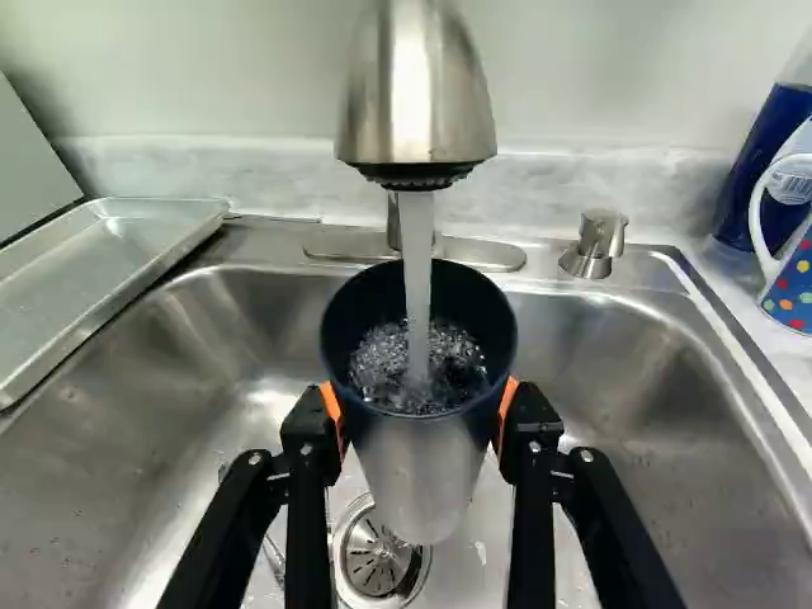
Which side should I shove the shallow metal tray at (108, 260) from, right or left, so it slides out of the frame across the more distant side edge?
Left

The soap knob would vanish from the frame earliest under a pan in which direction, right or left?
Left

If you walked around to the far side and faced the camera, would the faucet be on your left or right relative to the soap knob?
Right

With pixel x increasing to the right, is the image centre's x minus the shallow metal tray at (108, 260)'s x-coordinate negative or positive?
Positive

